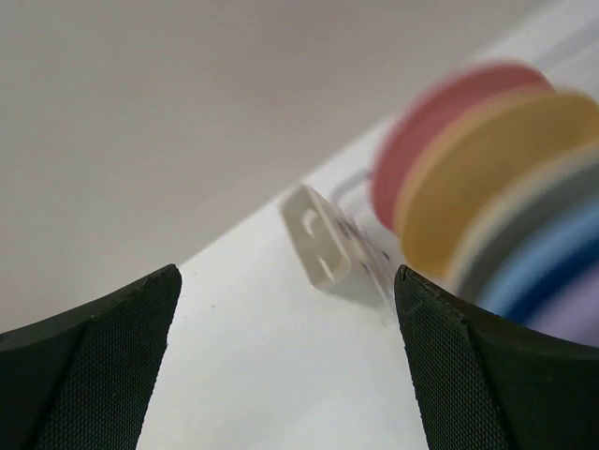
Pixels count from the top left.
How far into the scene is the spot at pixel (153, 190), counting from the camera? It's roughly 0.540 m from the lens.
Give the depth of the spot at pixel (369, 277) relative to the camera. It's 0.348 m away.
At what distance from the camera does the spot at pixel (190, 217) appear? I'd estimate 0.595 m.
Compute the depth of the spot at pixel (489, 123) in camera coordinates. About 0.265 m from the camera.
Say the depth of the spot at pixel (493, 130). Roughly 0.270 m from the viewpoint.
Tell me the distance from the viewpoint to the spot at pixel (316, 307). The spot at pixel (316, 307) sits about 0.478 m away.
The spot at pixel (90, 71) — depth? It's roughly 0.410 m from the lens.
